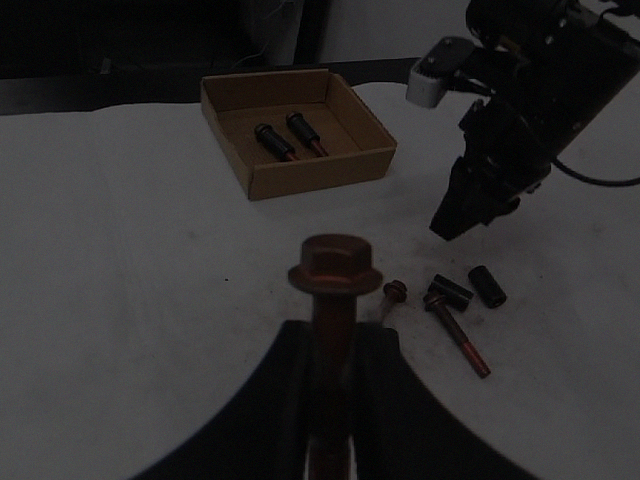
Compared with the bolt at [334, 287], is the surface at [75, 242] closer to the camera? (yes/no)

No

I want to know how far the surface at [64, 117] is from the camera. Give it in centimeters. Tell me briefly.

Close to 51 cm.

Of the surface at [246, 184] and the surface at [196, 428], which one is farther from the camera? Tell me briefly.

It's the surface at [246, 184].

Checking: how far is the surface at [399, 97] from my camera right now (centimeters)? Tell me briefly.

The camera is 66 cm from the surface at [399, 97].

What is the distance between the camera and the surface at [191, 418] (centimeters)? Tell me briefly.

Approximately 33 cm.

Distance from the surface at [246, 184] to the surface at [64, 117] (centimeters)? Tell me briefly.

About 20 cm apart.

